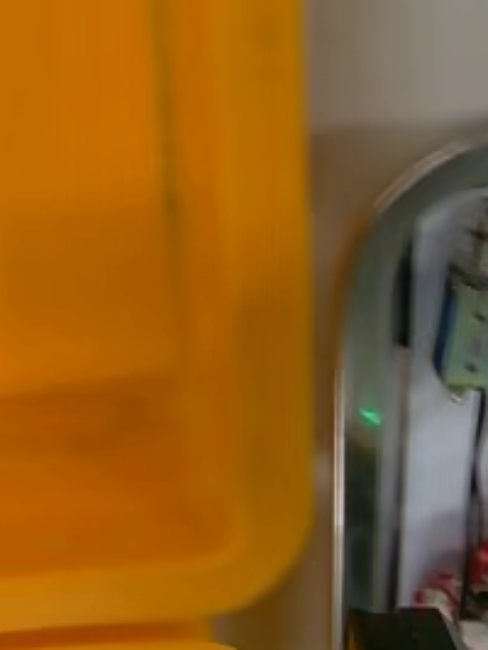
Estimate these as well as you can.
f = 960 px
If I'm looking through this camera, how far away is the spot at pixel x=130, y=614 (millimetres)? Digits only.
218
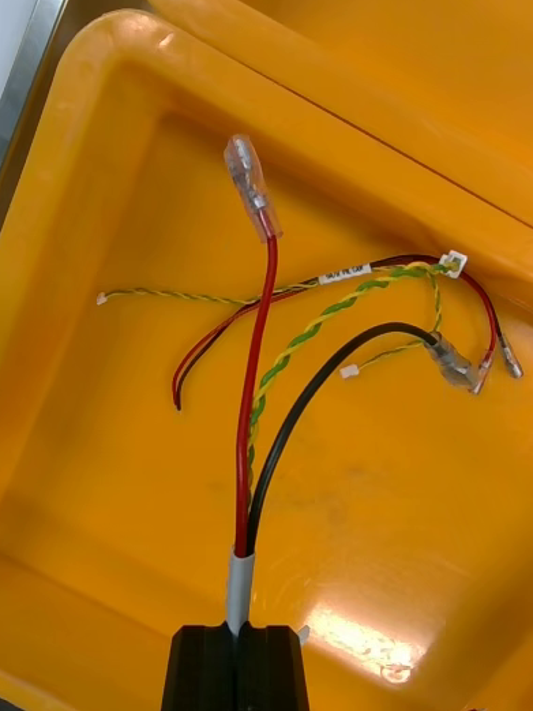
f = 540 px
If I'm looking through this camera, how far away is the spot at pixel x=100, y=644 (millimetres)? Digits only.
292
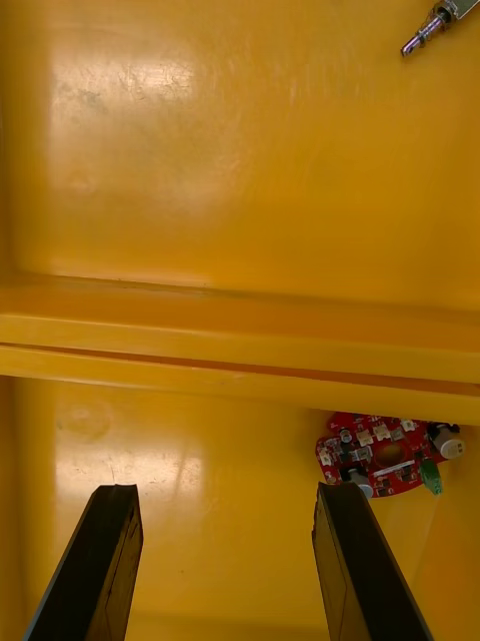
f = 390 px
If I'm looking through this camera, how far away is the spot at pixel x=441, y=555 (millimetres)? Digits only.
273
